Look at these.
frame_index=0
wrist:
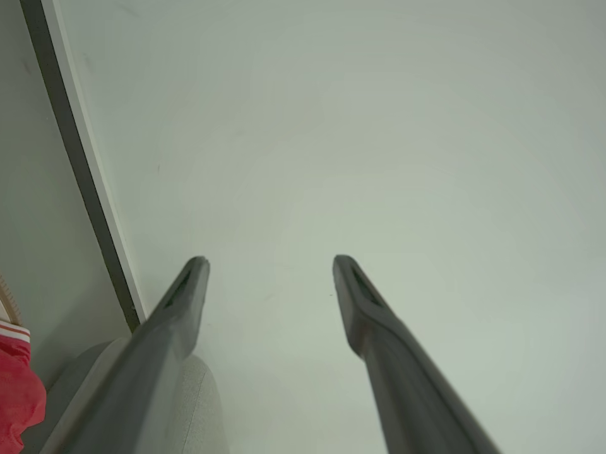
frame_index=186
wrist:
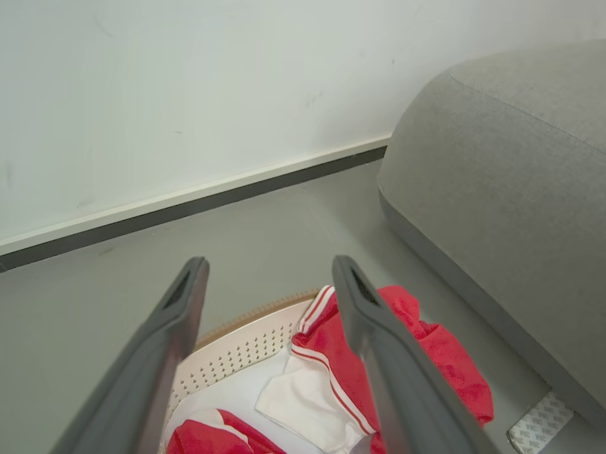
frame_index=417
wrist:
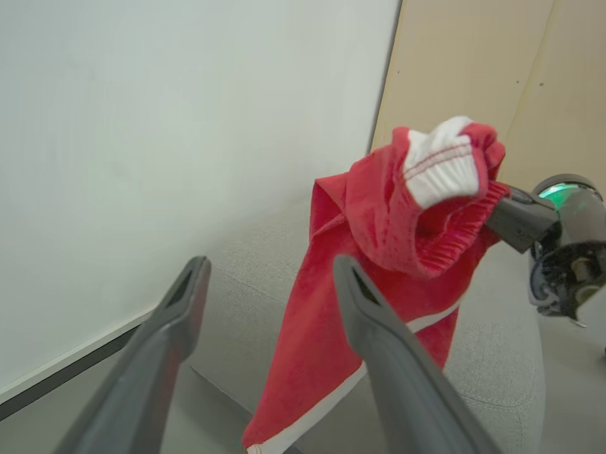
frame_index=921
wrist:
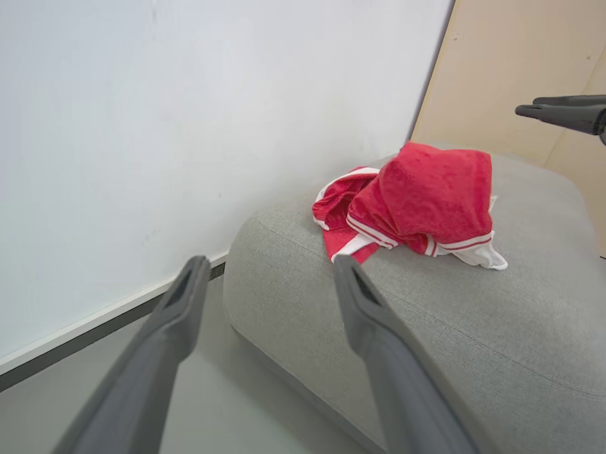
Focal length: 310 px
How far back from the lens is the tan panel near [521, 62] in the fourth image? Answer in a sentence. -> Measured from the camera, the tan panel near [521, 62] in the fourth image is 125.7 centimetres away.
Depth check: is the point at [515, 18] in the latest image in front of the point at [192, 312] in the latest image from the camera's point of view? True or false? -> false
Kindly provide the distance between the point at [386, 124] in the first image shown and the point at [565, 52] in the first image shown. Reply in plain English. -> Straight-line distance, the point at [386, 124] in the first image shown to the point at [565, 52] in the first image shown: 29.8 centimetres.
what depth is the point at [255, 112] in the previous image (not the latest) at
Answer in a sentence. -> Relative to the camera, the point at [255, 112] in the previous image (not the latest) sits at a depth of 88.3 centimetres.
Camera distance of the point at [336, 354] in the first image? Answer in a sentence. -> From the lens, the point at [336, 354] in the first image is about 92.8 centimetres away.
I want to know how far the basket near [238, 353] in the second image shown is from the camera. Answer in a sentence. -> Relative to the camera, the basket near [238, 353] in the second image shown sits at a depth of 38.3 centimetres.
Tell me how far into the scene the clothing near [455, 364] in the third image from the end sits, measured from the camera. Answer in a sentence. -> The photo places the clothing near [455, 364] in the third image from the end at a depth of 28.2 centimetres.
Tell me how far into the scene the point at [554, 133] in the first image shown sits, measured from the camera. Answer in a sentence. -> The point at [554, 133] in the first image shown sits 61.1 centimetres from the camera.
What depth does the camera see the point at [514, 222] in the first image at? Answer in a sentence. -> Seen from the camera, the point at [514, 222] in the first image lies at a depth of 70.6 centimetres.
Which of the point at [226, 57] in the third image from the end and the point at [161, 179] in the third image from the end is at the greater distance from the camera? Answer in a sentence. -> Of the point at [226, 57] in the third image from the end and the point at [161, 179] in the third image from the end, the one sitting further away is the point at [161, 179] in the third image from the end.
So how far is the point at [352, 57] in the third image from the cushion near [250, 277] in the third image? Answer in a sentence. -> The segment joining the point at [352, 57] in the third image and the cushion near [250, 277] in the third image has a length of 116.3 centimetres.
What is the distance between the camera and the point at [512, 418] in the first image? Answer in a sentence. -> The distance between the lens and the point at [512, 418] in the first image is 109.1 centimetres.
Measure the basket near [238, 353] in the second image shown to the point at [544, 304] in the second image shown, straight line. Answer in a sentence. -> The estimated distance from the point at [544, 304] in the second image shown to the basket near [238, 353] in the second image shown is 38.9 centimetres.
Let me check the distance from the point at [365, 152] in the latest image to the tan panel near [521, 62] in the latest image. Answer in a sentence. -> The real-world distance between the point at [365, 152] in the latest image and the tan panel near [521, 62] in the latest image is approximately 65.8 centimetres.
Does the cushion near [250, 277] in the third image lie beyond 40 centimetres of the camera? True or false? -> true
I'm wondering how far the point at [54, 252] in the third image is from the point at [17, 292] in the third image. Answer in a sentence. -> Taking depth into account, the point at [17, 292] in the third image and the point at [54, 252] in the third image are 8.9 centimetres apart.
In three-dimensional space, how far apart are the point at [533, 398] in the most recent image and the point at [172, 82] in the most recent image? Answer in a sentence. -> As the crow flies, the point at [533, 398] in the most recent image to the point at [172, 82] in the most recent image is 67.3 centimetres.
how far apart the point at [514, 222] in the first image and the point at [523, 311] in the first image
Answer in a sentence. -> The vector from the point at [514, 222] in the first image to the point at [523, 311] in the first image has a length of 28.4 centimetres.
